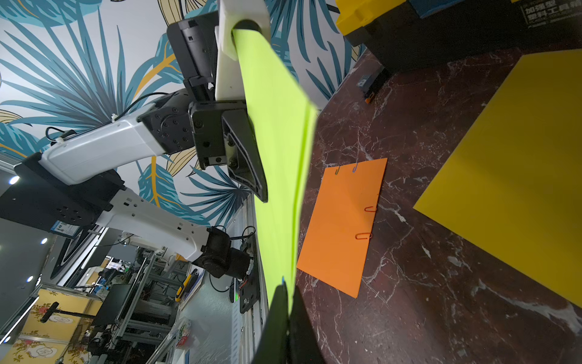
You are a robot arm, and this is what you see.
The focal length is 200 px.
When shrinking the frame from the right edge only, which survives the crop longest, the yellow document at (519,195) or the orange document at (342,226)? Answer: the orange document
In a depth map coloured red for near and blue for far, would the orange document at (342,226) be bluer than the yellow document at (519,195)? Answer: yes
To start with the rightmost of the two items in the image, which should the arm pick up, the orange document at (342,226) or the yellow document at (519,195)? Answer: the yellow document
